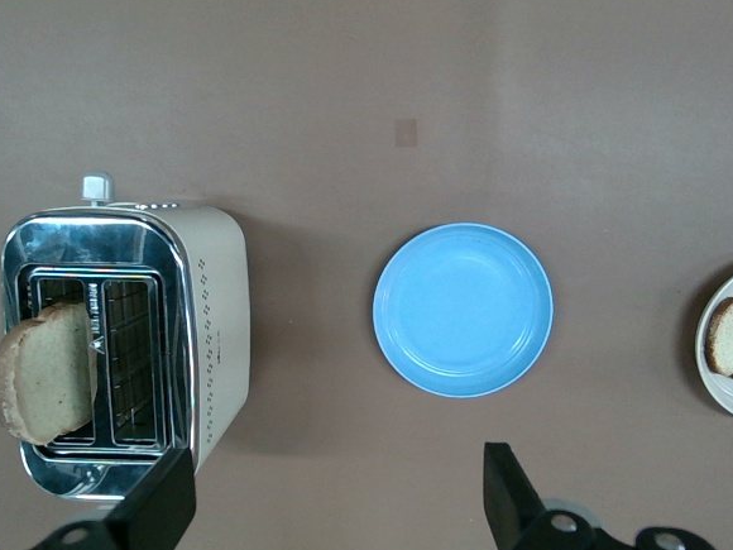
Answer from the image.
farthest of the spot at pixel x=5, y=60 and the spot at pixel x=215, y=546	spot at pixel x=215, y=546
lens-to-blue plate @ x=461, y=310 distance (inches)	21.8
estimated depth of the spot at pixel x=231, y=230 (inches)	20.2
the spot at pixel x=518, y=493 distance from viewpoint (inches)	4.6
